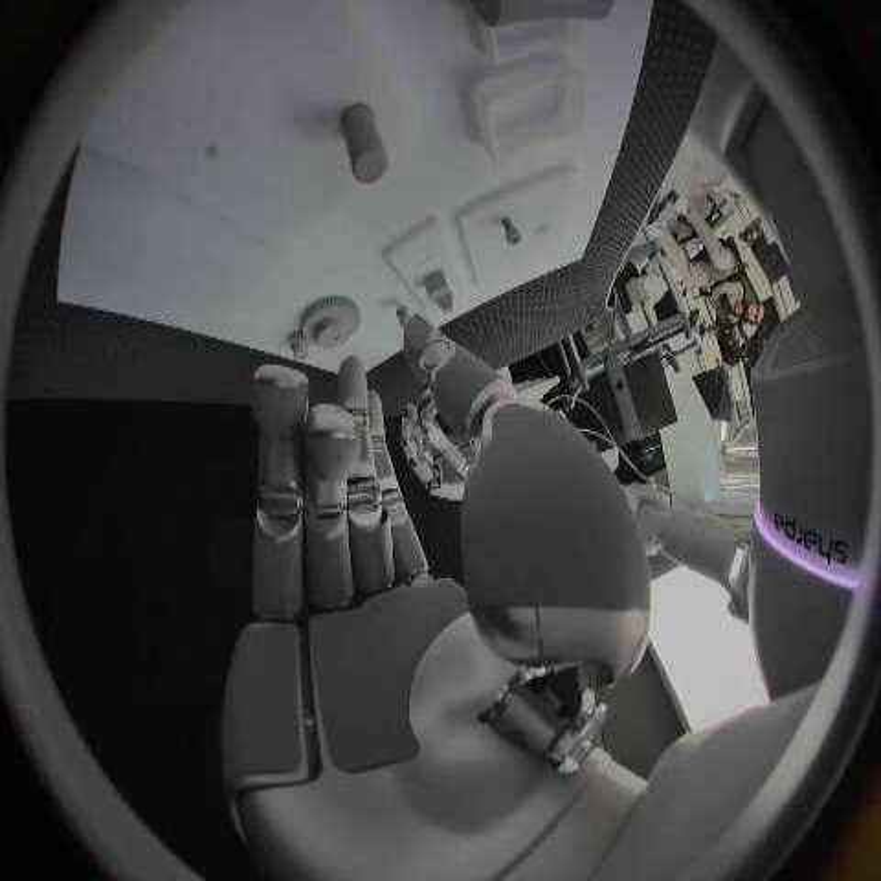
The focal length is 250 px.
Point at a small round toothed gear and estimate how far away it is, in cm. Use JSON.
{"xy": [329, 322], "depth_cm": 22.1}
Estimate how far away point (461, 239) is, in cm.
20.3
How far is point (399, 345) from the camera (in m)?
0.36
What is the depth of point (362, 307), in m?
0.24
